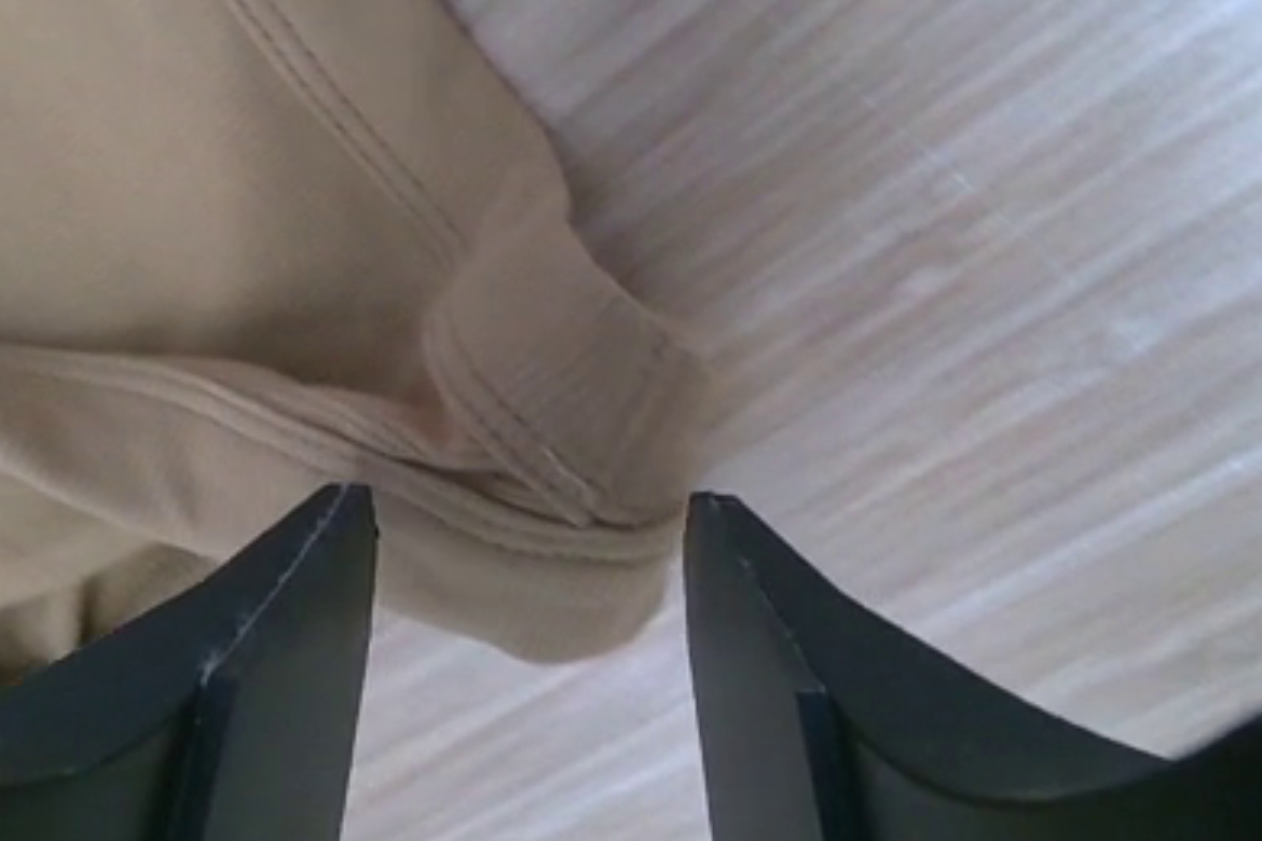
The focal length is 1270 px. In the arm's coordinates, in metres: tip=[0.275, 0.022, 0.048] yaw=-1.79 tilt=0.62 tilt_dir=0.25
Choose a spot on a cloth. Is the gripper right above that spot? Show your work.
Cloth: pixel (27, 189)
Spot straight below the gripper: (540, 502)
Gap right in the image ≈ -0.088 m
Gap up in the image ≈ 0.030 m
Image right, in the arm's axes = (cos(yaw), sin(yaw)) = (cos(-1.79), sin(-1.79)) = (-0.217, -0.976)
Image up, in the arm's axes = (-sin(yaw), cos(yaw)) = (0.976, -0.217)
Move = gap right × image right + gap up × image up = -0.088 × (-0.217, -0.976) + 0.030 × (0.976, -0.217) = (0.048, 0.079) m
Goal = tip + move = (0.275, 0.022) + (0.048, 0.079) = (0.323, 0.101) m
Length of the move = √(0.048² + 0.079²) = 0.092 m
Lined up (within 0.02 m)? 0.092 ≥ 0.02, so no
